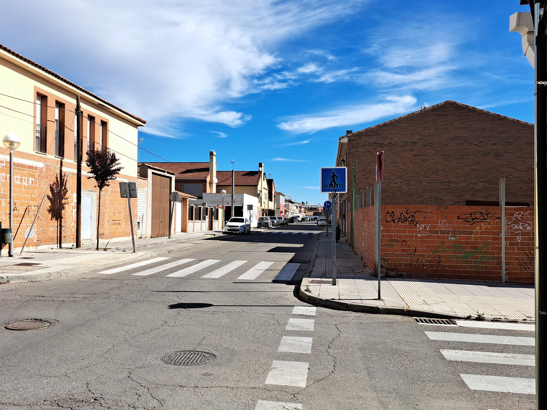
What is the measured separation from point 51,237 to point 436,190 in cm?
2391

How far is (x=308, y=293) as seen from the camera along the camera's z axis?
9.37 m

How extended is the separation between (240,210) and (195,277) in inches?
2015

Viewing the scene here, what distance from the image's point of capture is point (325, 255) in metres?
19.0

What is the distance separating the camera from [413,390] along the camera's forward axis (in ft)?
14.7

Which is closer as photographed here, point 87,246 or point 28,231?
point 28,231

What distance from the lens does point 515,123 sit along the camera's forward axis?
29.6m

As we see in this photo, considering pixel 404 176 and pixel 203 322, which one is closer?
pixel 203 322

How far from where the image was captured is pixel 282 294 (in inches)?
392

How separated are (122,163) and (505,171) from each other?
2453cm

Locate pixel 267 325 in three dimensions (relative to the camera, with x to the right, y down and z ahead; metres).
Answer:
(-0.11, 1.93, 7.01)

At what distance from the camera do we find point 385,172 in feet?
101

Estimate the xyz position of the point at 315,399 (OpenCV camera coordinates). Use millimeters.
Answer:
(406, 1870, 4195)

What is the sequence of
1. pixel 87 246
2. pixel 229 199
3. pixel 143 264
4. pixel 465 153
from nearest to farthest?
pixel 143 264
pixel 87 246
pixel 465 153
pixel 229 199

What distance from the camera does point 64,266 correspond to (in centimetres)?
1261

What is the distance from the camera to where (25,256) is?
49.1 feet

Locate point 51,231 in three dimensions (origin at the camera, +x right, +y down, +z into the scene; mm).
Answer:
(-9380, 1116, 18216)

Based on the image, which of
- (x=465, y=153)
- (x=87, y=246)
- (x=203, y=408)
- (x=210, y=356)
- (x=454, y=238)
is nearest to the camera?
(x=203, y=408)

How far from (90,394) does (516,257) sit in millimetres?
10576

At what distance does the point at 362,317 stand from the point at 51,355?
501 cm

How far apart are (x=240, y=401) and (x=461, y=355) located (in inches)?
124

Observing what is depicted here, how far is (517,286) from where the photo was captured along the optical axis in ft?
35.8

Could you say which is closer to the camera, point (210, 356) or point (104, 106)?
point (210, 356)
